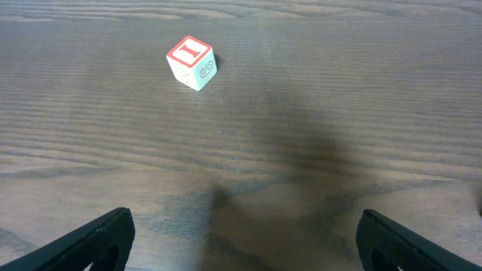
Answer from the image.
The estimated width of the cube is 4.1 cm.
